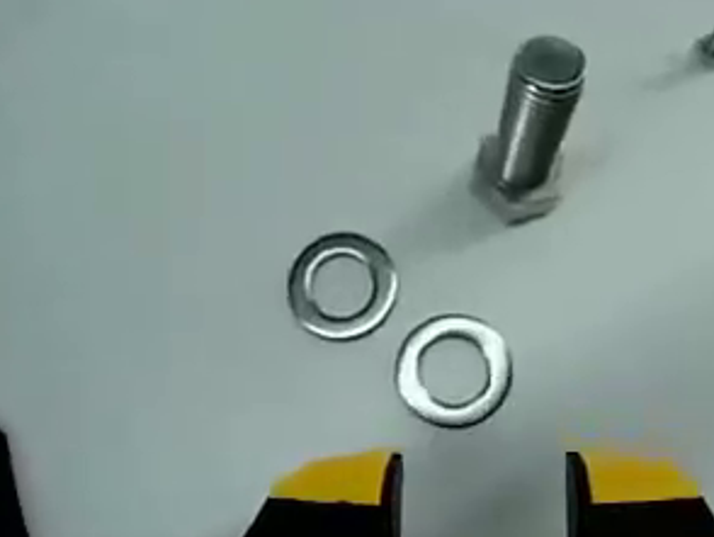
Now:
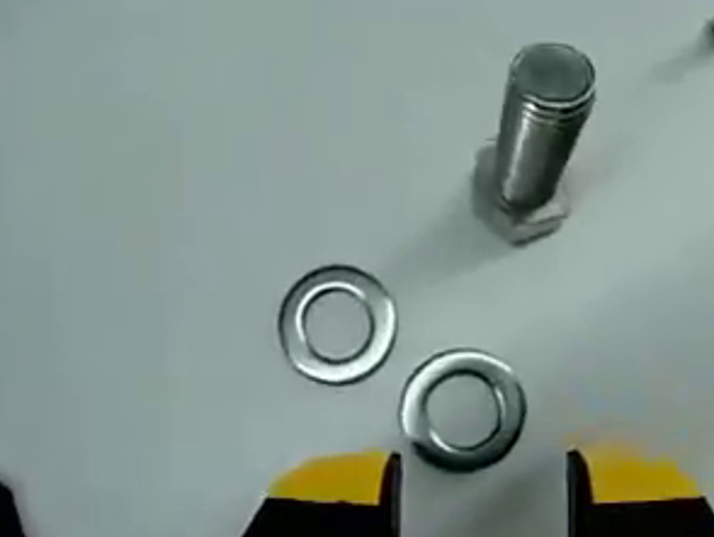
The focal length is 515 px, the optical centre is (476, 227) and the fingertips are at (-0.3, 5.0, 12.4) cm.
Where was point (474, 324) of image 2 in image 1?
[469, 292]
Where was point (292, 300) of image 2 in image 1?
[301, 263]
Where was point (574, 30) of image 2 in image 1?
[570, 30]
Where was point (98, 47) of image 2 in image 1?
[121, 28]
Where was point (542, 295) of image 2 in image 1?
[535, 274]
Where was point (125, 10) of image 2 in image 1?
out of view
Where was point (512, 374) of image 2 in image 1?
[502, 342]
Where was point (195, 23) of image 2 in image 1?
[218, 12]
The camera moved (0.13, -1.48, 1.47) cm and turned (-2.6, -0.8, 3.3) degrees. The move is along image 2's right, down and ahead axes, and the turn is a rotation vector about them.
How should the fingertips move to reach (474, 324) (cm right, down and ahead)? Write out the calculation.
Same point in image 1: (469, 292)
Lens distortion: small
Corrected for the turn = (469, 292) rotated by (2.6, 0.8, -3.3) degrees = (479, 268)
Disparity in y = 268 - 324 = -56 px
Pixels from centre = 268 - 227 = 41 px
Depth = (focal length · move down - pixels from centre · move ahead) / disparity = (515 · (-1.48) - 41 · 1.47) / (-56) = (-762.2 - 60.27) / (-56) = -822.47 / (-56) = 14.7 cm
Right of the camera = (x - centre x) · depth / focal length = (474 - 476) · 14.7 / 515 = -0.1 cm
Down from the camera = (y - centre y) · depth / focal length = (324 - 227) · 14.7 / 515 = 2.8 cm
From the fingertips = (right, down, depth) - fingertips = (-0.1, 2.8, 14.7) - (-0.3, 5.0, 12.4) = (0.2, -2.2, 2.3) cm
Is that point where the fingertips would close? no
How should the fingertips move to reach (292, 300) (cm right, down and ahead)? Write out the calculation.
Same point in image 1: (301, 263)
Lens distortion: small
Corrected for the turn = (301, 263) rotated by (2.6, 0.8, -3.3) degrees = (311, 249)
Disparity in y = 249 - 300 = -51 px
Pixels from centre = 249 - 227 = 22 px
Depth = (focal length · move down - pixels from centre · move ahead) / disparity = (515 · (-1.48) - 22 · 1.47) / (-51) = (-762.2 - 32.34) / (-51) = -794.54 / (-51) = 15.6 cm
Right of the camera ≈ -5.9 cm
Down from the camera ≈ 2.3 cm
From the fingertips = (right, down, depth) - fingertips = (-5.9, 2.3, 15.6) - (-0.3, 5.0, 12.4) = (-5.6, -2.7, 3.2) cm
Is that point where the fingertips would close? no
